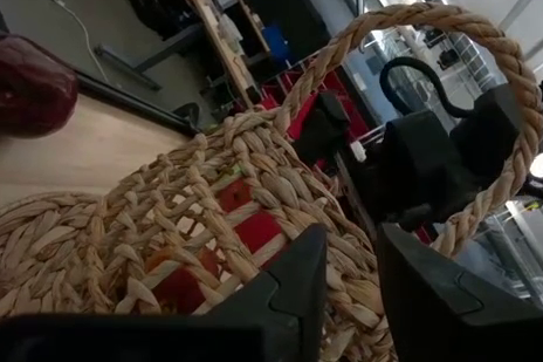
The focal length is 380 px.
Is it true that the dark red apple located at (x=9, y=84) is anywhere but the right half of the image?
yes

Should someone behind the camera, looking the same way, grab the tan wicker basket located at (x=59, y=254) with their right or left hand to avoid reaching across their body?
left

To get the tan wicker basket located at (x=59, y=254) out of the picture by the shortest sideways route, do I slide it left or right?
left

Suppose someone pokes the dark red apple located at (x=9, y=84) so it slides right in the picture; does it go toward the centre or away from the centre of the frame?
toward the centre

